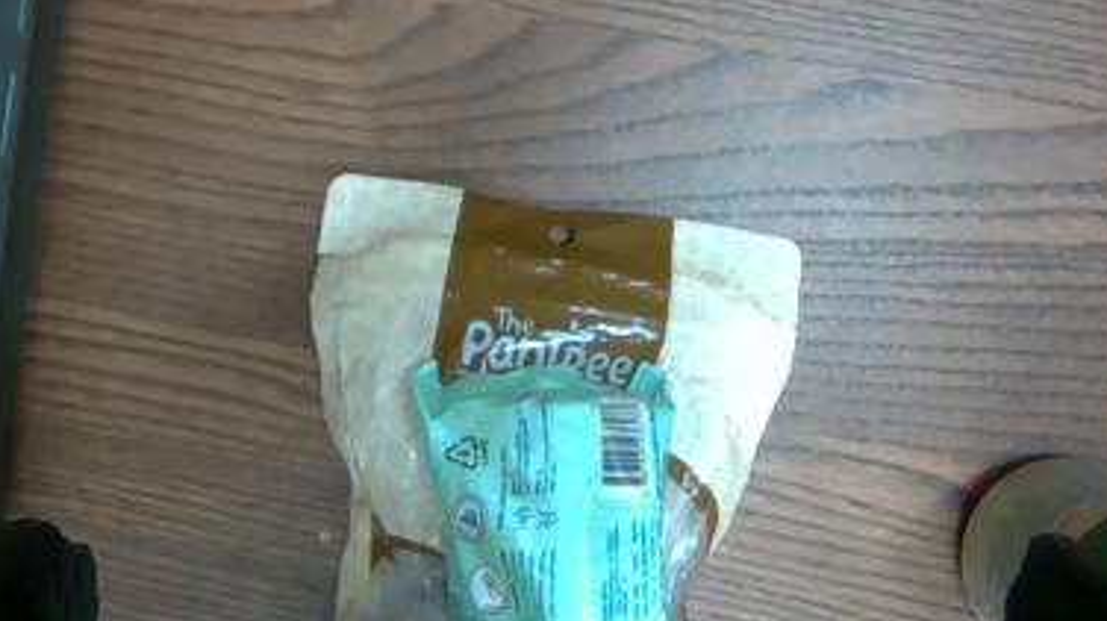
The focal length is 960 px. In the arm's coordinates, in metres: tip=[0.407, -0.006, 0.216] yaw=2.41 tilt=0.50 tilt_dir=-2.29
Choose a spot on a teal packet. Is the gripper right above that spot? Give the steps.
Teal packet: pixel (552, 439)
Spot straight below the gripper: (539, 383)
Offset right in the picture ~ 0.004 m
Offset up in the picture ~ -0.015 m
Picture right, in the arm's axes = (cos(yaw), sin(yaw)) = (cos(2.41), sin(2.41)) = (-0.744, 0.668)
Picture up, in the arm's axes = (-sin(yaw), cos(yaw)) = (-0.668, -0.744)
Move = offset right * picture right + offset up * picture up = 0.004 * (-0.744, 0.668) + (-0.015) * (-0.668, -0.744) = (0.007, 0.014) m
New position = tip + move = (0.407, -0.006) + (0.007, 0.014) = (0.414, 0.008) m
Length of the move = sqrt(0.007**2 + 0.014**2) = 0.016 m
Lined up (within 0.02 m)? 0.016 < 0.02, so yes
